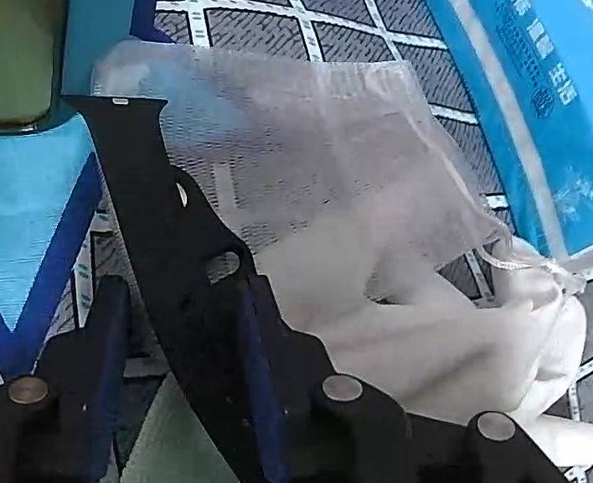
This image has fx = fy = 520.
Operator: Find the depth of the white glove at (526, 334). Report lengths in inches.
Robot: roughly 5.2 inches
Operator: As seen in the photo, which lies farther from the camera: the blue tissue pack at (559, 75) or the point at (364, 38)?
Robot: the point at (364, 38)
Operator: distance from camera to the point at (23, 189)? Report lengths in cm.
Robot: roughly 12.0 centimeters
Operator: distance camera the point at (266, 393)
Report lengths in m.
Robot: roughly 0.088 meters
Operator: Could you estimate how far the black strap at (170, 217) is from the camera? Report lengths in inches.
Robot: roughly 4.8 inches
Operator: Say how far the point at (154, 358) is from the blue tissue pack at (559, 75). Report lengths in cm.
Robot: roughly 16.3 centimeters
